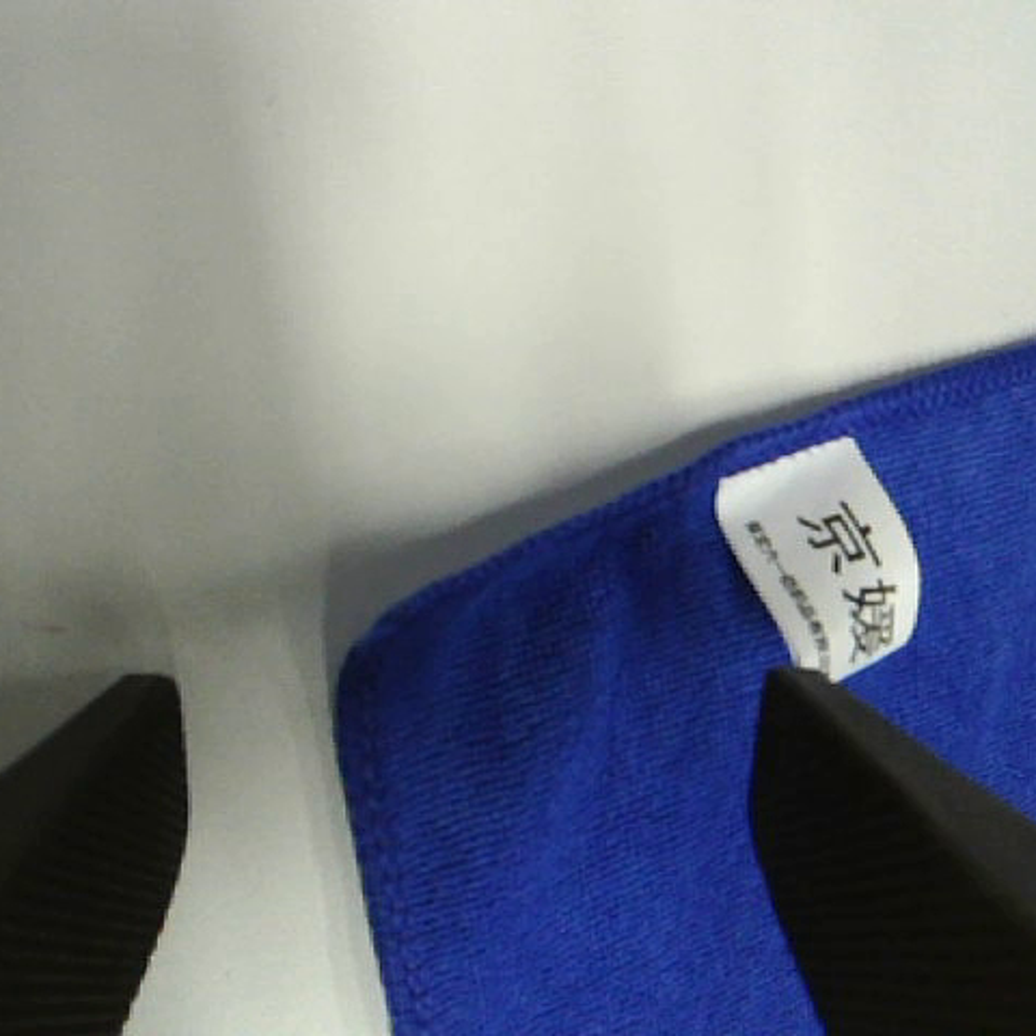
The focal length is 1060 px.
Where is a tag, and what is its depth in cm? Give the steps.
Pixel: (825, 553)
Edge pixels: (776, 461), (885, 655)
Size in the image = √((885 − 776)² + (655 − 461)²) = 223 px
Actual size ≈ 3.2 cm
Distance = focal length × actual size ÷ size in the image = 1060 × 3.2 ÷ 223 = 15.2 cm
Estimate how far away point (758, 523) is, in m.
0.15
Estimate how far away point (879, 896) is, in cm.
9.1
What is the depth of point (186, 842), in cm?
12.6
